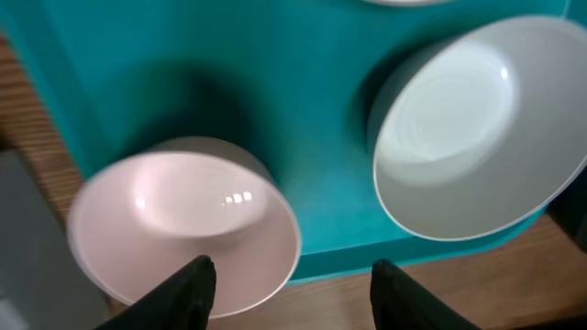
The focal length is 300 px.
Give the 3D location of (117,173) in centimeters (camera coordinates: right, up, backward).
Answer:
(-8.7, -0.4, -14.7)

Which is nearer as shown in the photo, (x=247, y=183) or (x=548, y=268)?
(x=247, y=183)

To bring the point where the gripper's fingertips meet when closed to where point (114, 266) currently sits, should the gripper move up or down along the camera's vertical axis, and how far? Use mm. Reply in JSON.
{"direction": "down", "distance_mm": 25}

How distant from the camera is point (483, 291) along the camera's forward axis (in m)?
0.285

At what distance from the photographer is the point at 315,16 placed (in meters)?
0.154

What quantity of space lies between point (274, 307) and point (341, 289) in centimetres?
6.3

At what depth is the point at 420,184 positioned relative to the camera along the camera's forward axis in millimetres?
199

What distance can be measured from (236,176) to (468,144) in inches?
6.10

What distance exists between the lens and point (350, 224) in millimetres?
224

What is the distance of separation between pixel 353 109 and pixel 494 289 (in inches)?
9.57

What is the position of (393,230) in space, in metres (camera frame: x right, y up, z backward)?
(0.076, -0.050, -0.231)

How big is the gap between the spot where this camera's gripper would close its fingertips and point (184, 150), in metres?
0.078

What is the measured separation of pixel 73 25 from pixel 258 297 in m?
0.182

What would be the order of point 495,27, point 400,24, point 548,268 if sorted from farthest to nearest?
point 548,268, point 400,24, point 495,27

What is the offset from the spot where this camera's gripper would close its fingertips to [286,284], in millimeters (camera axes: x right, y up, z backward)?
(-6, -68, -158)

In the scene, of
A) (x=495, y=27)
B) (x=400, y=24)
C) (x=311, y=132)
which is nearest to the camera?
(x=495, y=27)

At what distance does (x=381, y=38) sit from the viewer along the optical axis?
16.2 cm

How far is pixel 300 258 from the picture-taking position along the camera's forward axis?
0.778 feet

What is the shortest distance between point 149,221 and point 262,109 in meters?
0.101

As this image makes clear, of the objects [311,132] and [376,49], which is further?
[311,132]

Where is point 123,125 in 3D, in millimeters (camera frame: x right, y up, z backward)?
(-99, 24, -172)

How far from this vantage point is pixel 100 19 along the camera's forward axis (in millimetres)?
145

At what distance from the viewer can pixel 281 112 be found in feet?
0.580

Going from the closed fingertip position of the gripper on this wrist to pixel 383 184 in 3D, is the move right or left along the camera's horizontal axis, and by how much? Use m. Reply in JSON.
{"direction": "right", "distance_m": 0.053}

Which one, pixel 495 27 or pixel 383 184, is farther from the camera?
pixel 383 184

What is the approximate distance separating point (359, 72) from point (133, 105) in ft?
0.425

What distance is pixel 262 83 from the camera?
0.168 meters
